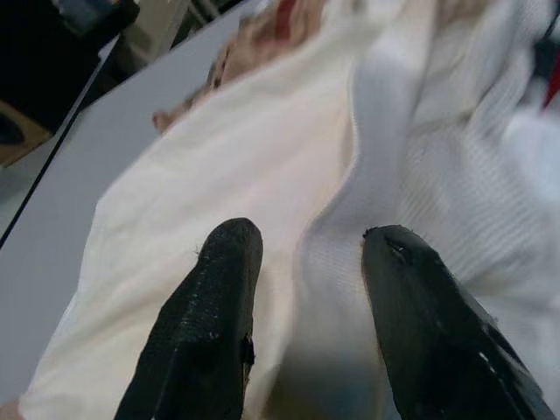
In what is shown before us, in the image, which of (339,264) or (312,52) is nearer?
(339,264)

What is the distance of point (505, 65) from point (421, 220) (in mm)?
91

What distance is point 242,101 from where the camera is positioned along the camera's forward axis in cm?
20.8

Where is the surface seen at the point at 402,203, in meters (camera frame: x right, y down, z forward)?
(0.039, -0.003, 0.117)

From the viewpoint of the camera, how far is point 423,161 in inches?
5.01

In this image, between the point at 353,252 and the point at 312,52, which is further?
the point at 312,52

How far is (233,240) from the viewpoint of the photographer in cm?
8.6

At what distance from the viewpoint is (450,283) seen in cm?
7.0

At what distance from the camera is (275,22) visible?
0.800 ft

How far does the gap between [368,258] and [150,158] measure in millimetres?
204

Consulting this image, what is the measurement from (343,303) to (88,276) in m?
0.19

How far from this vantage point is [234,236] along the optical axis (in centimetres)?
8.8

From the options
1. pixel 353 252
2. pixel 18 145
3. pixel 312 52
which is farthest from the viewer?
pixel 18 145

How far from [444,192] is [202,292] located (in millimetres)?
89

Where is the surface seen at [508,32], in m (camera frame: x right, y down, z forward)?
(0.092, -0.075, 0.145)

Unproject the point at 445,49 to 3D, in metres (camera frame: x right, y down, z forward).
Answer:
(0.069, -0.071, 0.151)

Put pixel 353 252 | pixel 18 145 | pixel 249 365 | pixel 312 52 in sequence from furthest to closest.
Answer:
1. pixel 18 145
2. pixel 312 52
3. pixel 353 252
4. pixel 249 365

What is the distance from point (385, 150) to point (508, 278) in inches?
2.07

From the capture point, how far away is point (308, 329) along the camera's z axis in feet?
0.30

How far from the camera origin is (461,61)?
0.491 ft

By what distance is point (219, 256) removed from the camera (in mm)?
78

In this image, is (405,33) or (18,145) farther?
(18,145)
